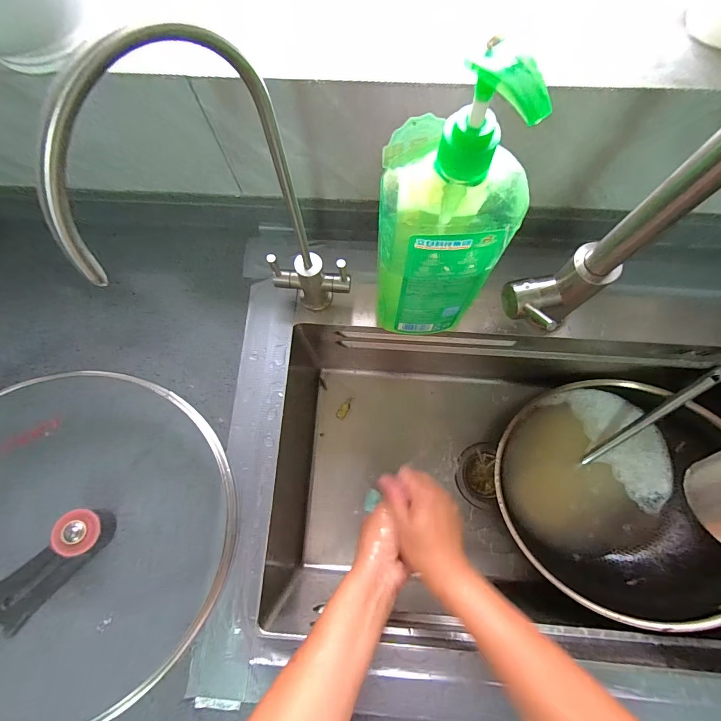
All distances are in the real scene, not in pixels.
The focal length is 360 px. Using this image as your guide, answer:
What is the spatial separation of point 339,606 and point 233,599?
128 mm

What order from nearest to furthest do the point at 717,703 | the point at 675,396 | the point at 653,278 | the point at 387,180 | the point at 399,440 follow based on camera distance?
1. the point at 387,180
2. the point at 717,703
3. the point at 675,396
4. the point at 653,278
5. the point at 399,440

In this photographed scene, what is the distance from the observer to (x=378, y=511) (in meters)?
0.40

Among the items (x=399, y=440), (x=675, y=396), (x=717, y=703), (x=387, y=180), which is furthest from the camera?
(x=399, y=440)

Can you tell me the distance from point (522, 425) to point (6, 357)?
0.74m

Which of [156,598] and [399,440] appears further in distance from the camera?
[399,440]

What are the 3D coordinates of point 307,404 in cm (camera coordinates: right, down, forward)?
(-8.9, 7.8, 60.5)

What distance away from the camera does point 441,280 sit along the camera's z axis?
1.063 ft

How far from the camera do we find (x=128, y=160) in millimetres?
442

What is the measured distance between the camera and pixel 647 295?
0.59m

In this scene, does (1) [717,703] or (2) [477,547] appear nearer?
(1) [717,703]

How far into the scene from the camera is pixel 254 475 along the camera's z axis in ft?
1.33

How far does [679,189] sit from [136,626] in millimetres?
604

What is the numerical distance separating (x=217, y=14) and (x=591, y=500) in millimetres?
739

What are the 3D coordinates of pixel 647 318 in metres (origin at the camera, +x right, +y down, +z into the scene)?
(0.479, -0.067, 0.602)

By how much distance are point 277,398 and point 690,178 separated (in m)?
0.40

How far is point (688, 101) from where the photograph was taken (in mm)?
313

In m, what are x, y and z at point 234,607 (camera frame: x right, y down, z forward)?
(-0.136, 0.269, 0.372)

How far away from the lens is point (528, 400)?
60.4cm

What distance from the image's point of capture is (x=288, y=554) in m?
0.52

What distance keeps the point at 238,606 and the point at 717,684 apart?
501 mm

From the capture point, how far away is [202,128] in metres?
0.38

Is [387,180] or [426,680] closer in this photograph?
[387,180]
